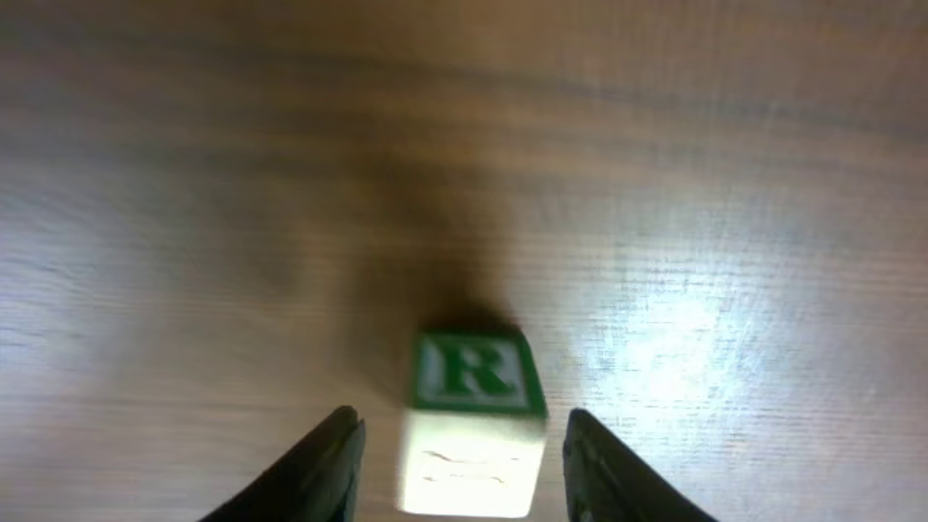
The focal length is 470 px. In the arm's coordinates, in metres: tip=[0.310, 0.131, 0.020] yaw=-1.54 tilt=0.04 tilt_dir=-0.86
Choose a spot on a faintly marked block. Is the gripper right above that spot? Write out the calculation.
Faintly marked block: at (471, 451)
Spot straight below the gripper: (458, 432)
Offset right in the image ≈ 0.002 m
Offset up in the image ≈ -0.004 m
Image right, in the arm's axes = (cos(yaw), sin(yaw)) = (cos(-1.54), sin(-1.54)) = (0.031, -1.000)
Image up, in the arm's axes = (-sin(yaw), cos(yaw)) = (1.000, 0.031)
Move = offset right × image right + offset up × image up = 0.002 × (0.031, -1.000) + (-0.004) × (1.000, 0.031) = (-0.004, -0.002) m
Goal = tip + move = (0.310, 0.131) + (-0.004, -0.002) = (0.306, 0.129) m
Length of the move = √((-0.004)² + (-0.002)²) = 0.004 m
Lined up (within 0.02 m)? 0.004 < 0.02, so yes
